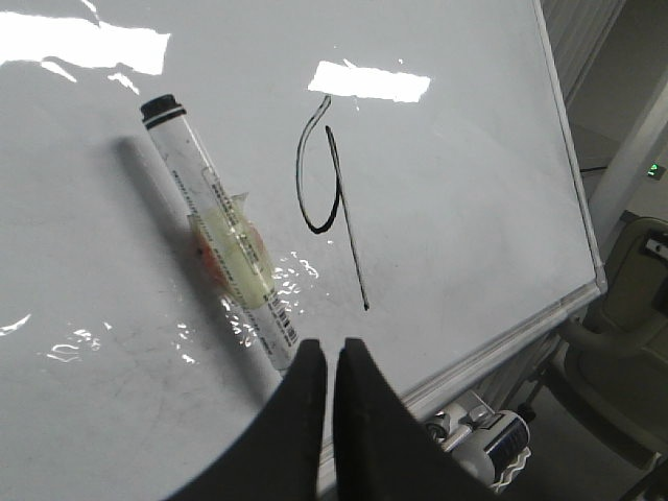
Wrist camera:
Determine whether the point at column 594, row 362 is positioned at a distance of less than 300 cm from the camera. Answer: Yep.
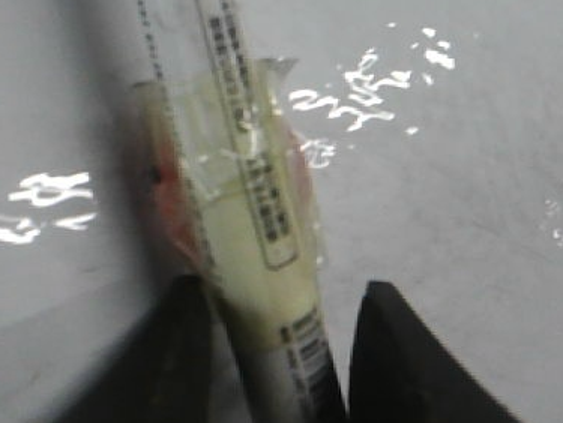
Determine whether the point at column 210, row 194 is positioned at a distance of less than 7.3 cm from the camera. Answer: Nope.
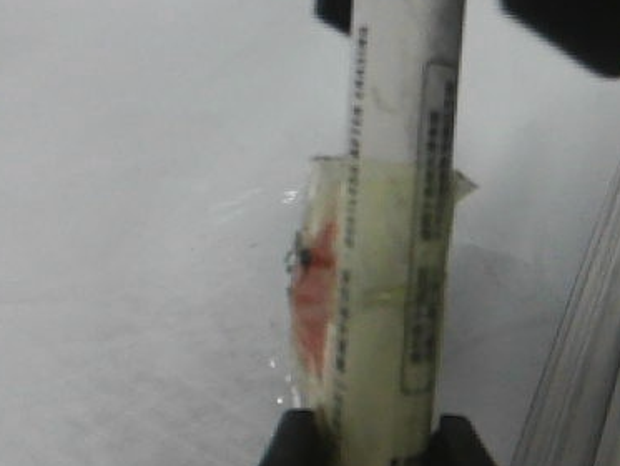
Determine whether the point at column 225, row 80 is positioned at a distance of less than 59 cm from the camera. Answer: Yep.
